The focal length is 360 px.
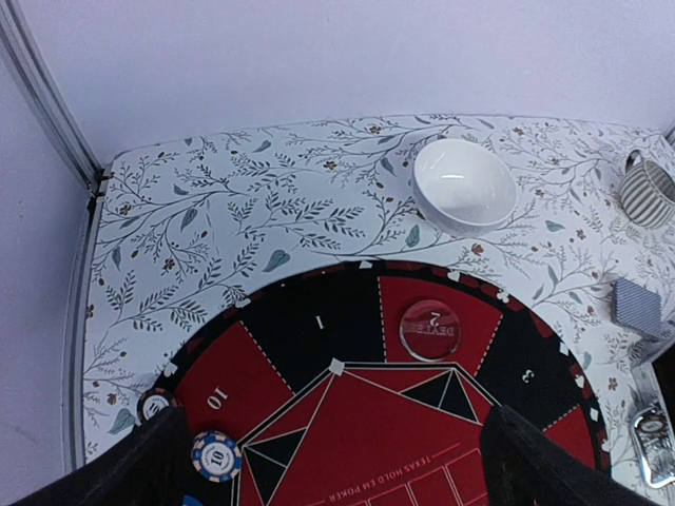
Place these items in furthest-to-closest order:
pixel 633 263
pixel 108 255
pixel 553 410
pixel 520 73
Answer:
1. pixel 520 73
2. pixel 633 263
3. pixel 108 255
4. pixel 553 410

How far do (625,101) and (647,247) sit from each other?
31.3 centimetres

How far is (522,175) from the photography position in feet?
1.466

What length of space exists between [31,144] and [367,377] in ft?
1.494

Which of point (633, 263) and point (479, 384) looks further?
point (633, 263)

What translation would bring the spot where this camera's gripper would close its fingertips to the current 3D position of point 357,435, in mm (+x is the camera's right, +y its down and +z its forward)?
(19, 109, 187)

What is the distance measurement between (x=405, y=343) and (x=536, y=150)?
37.4cm

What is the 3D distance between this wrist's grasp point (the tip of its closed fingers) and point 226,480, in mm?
215

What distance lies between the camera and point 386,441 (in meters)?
0.279

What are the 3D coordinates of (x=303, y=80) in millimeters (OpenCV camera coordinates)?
(-39, -208, 411)

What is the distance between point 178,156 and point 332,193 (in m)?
0.210

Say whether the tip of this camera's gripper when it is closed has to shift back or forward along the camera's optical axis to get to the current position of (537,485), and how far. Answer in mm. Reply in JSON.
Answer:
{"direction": "back", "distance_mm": 34}

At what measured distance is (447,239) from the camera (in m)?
0.386

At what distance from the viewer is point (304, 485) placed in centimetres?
25.6

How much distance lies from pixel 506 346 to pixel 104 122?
546mm

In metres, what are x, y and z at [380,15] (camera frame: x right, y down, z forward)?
(0.052, -0.264, 0.346)

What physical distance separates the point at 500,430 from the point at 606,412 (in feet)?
1.161

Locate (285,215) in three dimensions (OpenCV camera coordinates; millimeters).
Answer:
(-54, -36, 391)

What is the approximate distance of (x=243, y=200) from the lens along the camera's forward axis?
39.9 centimetres

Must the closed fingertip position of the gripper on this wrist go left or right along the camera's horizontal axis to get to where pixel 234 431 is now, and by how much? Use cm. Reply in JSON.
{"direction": "left", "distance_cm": 8.7}

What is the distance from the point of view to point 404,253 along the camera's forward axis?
0.375 metres

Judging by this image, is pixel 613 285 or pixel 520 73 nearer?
pixel 613 285

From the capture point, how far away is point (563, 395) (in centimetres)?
29.8

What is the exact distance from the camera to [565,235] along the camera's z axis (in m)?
0.400

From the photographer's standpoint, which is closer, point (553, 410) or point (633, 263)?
point (553, 410)

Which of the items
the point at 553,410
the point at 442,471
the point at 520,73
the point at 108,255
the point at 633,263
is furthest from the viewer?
the point at 520,73

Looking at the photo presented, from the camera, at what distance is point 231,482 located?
0.253 meters
